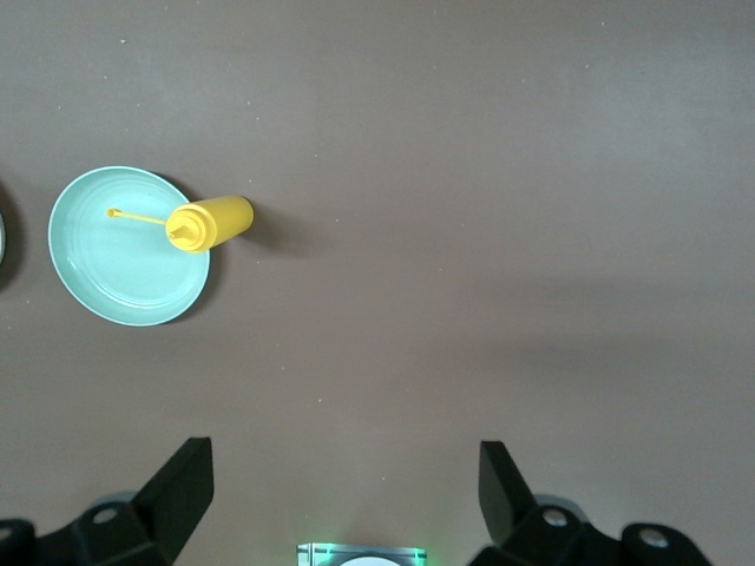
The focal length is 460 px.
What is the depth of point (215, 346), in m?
0.606
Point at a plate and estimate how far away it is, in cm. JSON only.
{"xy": [122, 268], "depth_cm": 57.7}
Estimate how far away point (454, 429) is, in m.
0.626
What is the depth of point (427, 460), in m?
0.639
